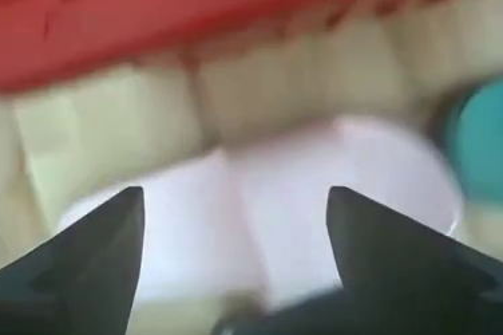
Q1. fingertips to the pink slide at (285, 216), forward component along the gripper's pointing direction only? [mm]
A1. 104

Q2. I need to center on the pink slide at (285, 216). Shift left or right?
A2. right

